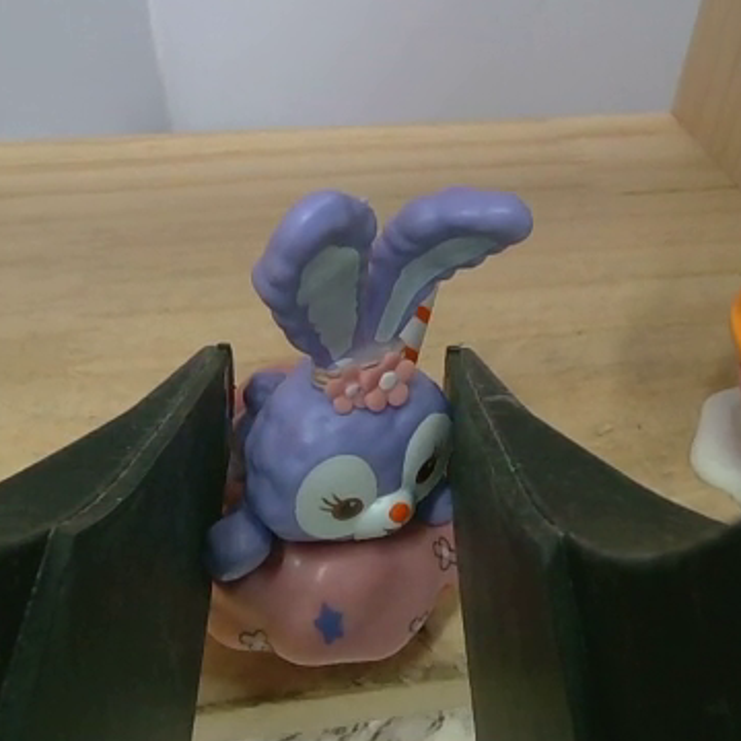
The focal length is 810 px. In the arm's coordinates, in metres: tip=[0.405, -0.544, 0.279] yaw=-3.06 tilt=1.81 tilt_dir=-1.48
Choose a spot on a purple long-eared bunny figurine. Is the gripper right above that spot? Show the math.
Purple long-eared bunny figurine: at (342, 437)
Going straight down, the gripper lands at: (337, 497)
Offset right in the picture: about 0.001 m
Offset up in the picture: about -0.029 m, after correcting for the viewing angle (in raw pixels, the point is above the landing spot)
Picture right, in the arm's axes = (cos(yaw), sin(yaw)) = (cos(-3.06), sin(-3.06)) = (-0.997, -0.082)
Picture up, in the arm's axes = (-sin(yaw), cos(yaw)) = (0.082, -0.997)
Move = offset right * picture right + offset up * picture up = 0.001 * (-0.997, -0.082) + (-0.029) * (0.082, -0.997) = (-0.003, 0.029) m
Target = tip + move = (0.405, -0.544) + (-0.003, 0.029) = (0.402, -0.515) m
Distance to move = sqrt((-0.003)^2 + 0.029^2) = 0.029 m
Lined up (within 0.02 m)? 0.029 >= 0.02, so no
